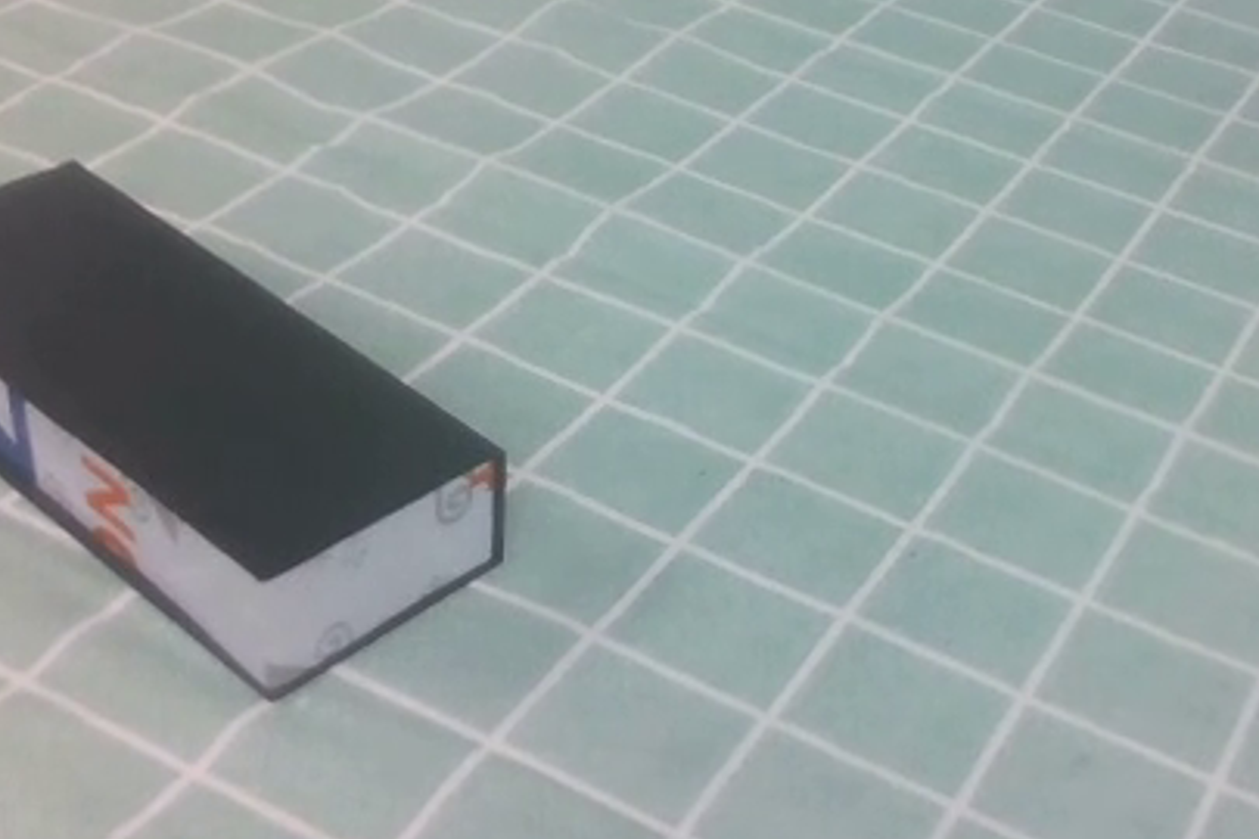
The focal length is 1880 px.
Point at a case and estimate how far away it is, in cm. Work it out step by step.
Location: (172, 414)
Opposite edges: (73, 533), (272, 295)
Size in the image = sqrt((272 - 73)**2 + (533 - 295)**2) = 310 px
Actual size ~ 7.3 cm
Distance from the camera = focal length * actual size / size in the image = 1880 * 7.3 / 310 = 44.3 cm
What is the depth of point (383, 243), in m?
0.565
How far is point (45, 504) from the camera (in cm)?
45.5
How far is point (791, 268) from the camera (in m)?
0.584
